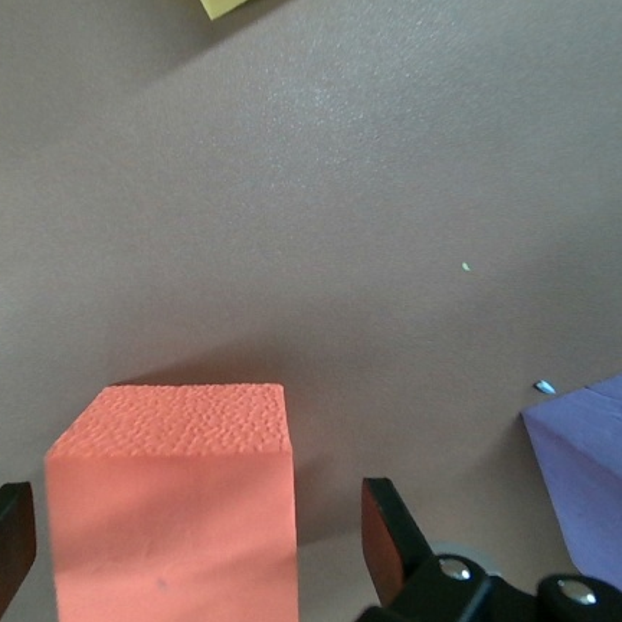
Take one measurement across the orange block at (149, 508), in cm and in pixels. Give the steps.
Real size: about 5.7 cm
Edges: (50, 510), (294, 507)
Size in the image = sqrt((294 - 50)^2 + (510 - 507)^2) = 244 px
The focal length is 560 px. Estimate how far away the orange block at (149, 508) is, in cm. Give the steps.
Depth = focal length * real size / size in the image = 560 * 5.7 / 244 = 13.1 cm
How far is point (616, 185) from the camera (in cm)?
17.6
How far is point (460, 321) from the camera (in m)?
0.182
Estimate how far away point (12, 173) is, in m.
0.180
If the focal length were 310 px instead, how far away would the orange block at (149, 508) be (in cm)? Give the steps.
Depth = focal length * real size / size in the image = 310 * 5.7 / 244 = 7.2 cm
